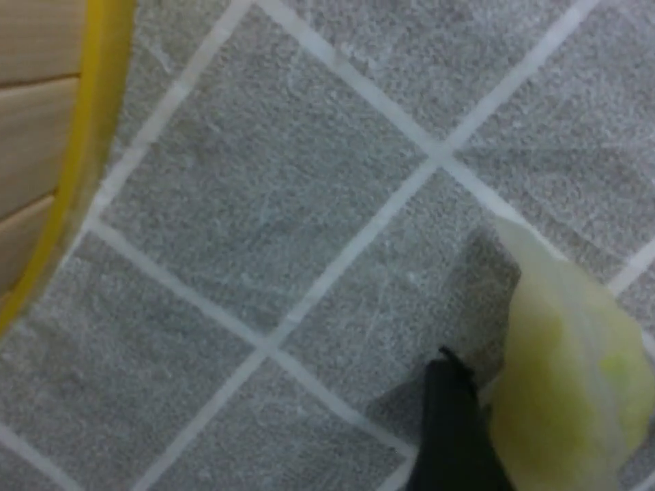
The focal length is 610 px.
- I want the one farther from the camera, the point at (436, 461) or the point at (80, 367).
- The point at (80, 367)
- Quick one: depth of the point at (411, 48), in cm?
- 10.3 cm
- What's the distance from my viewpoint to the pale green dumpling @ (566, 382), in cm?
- 10.4 cm
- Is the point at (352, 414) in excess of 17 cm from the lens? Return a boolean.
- False
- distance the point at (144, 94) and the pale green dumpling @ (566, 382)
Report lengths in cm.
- 8.7 cm
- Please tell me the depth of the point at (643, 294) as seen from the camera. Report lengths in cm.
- 11.2 cm
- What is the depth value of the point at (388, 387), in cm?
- 11.9 cm
